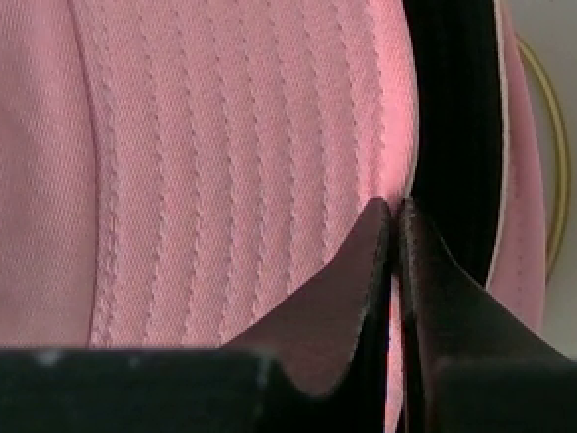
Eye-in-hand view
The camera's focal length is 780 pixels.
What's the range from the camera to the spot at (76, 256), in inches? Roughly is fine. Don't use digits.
Seven inches
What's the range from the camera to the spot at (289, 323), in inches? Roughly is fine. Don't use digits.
Four inches
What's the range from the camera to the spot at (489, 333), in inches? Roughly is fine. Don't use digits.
Three inches
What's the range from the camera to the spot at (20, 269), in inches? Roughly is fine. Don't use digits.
Seven inches
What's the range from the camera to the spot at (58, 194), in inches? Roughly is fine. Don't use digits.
Seven inches
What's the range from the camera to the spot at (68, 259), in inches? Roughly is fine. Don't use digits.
Seven inches
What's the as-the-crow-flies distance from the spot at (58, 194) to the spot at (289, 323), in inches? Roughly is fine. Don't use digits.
Four inches
